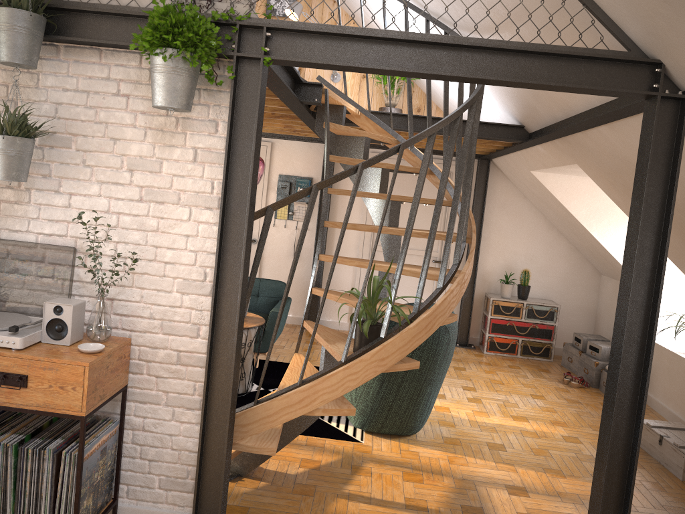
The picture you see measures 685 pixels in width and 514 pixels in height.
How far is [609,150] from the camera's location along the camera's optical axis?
12.9ft

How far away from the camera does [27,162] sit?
272 cm

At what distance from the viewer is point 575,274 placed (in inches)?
293

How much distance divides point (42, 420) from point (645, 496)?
368 cm

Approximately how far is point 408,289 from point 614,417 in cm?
487

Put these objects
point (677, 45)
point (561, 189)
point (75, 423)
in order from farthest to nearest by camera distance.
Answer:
point (561, 189), point (75, 423), point (677, 45)

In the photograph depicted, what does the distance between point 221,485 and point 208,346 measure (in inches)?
26.8

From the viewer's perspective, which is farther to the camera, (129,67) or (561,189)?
(561,189)

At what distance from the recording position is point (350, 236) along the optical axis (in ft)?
24.9

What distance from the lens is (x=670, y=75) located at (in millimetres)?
2637

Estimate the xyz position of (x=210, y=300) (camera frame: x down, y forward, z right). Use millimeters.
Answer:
(337, 2894, -645)

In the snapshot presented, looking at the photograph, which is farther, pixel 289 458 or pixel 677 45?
pixel 289 458

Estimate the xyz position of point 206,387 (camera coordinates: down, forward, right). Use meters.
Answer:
(0.74, 2.83, -0.65)

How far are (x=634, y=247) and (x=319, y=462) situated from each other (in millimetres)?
2386

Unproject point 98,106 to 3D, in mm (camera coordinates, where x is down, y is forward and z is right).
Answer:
(-605, 2867, -1183)

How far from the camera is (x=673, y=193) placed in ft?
8.66

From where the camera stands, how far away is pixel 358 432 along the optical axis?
4439mm

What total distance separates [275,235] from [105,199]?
476 centimetres

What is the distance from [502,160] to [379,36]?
4529 mm

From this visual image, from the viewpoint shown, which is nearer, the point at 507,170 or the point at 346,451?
the point at 346,451

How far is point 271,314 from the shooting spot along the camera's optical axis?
562 centimetres

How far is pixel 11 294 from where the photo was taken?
2919 millimetres

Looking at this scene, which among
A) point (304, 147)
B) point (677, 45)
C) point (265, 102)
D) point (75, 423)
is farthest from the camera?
point (304, 147)
